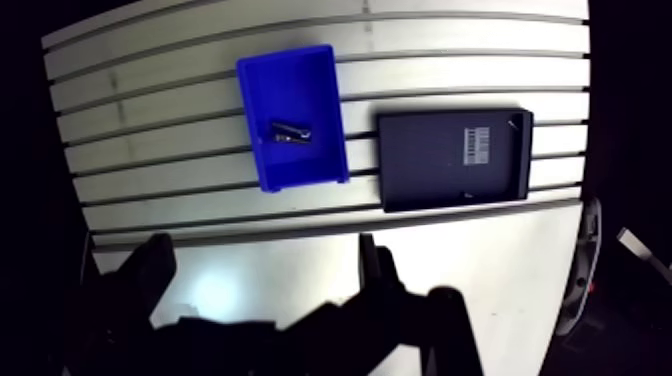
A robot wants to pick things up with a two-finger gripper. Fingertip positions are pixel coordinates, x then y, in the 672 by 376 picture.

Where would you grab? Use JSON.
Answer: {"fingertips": [[454, 102], [455, 123]]}

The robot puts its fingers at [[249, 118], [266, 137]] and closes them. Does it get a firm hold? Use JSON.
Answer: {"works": false, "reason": "too_narrow"}

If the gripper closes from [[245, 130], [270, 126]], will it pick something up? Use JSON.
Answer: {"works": true}

